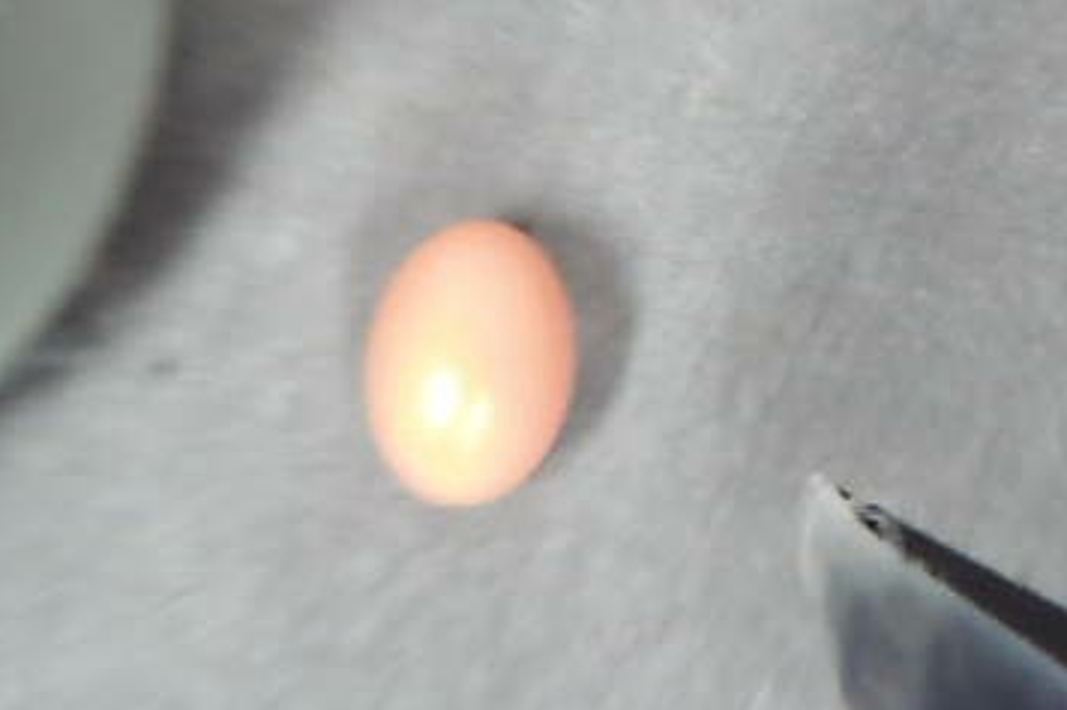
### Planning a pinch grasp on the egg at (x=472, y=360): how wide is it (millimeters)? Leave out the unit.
44

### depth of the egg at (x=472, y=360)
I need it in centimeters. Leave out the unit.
26.8

